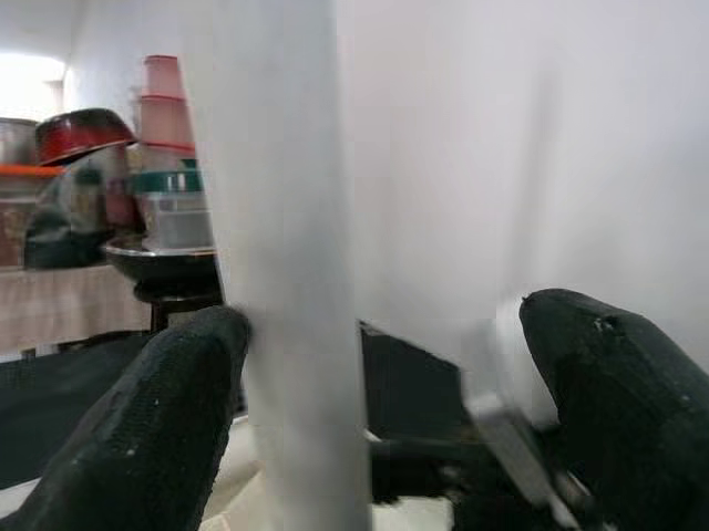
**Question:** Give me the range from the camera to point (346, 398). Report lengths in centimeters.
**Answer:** 10.5 cm

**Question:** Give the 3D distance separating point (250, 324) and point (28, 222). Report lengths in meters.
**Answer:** 1.249 m

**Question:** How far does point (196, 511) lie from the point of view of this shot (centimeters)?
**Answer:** 6.7 cm

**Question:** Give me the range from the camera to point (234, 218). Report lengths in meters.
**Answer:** 0.093 m

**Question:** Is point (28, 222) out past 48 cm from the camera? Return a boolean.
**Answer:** true

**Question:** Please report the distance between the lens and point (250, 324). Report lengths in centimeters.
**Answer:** 9.7 cm

